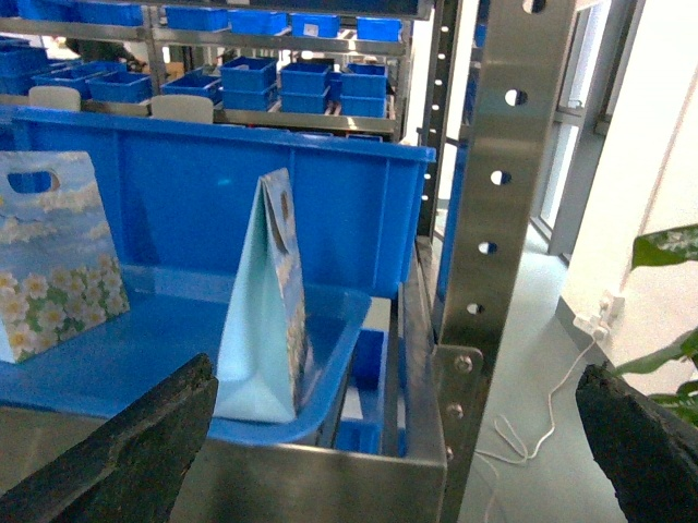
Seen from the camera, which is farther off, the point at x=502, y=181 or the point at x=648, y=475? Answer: point at x=502, y=181
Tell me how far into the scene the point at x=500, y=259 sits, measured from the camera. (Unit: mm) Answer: 312
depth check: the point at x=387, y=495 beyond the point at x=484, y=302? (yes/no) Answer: no
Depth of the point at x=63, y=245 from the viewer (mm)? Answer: 366
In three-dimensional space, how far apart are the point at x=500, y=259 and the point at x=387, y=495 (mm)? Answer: 173
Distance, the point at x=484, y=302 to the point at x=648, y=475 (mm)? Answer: 253
